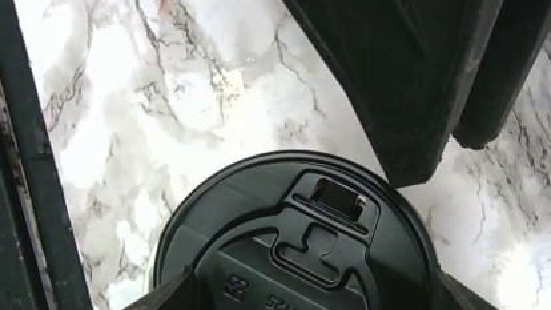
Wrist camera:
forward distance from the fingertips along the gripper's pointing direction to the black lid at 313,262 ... 7 mm.
